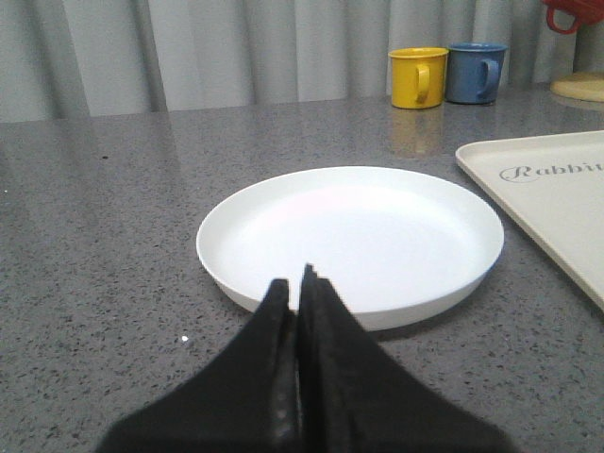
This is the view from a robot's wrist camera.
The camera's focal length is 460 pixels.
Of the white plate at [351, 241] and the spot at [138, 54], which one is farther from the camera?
The spot at [138, 54] is further.
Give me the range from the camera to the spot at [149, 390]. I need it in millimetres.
I'd say 201 mm.
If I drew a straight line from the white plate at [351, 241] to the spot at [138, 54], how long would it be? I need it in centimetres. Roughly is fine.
Estimated: 51 cm.
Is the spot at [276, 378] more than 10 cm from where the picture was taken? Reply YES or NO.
NO
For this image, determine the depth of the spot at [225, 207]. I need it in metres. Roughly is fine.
Maybe 0.33 m.
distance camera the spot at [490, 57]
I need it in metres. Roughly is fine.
Roughly 0.57 m.
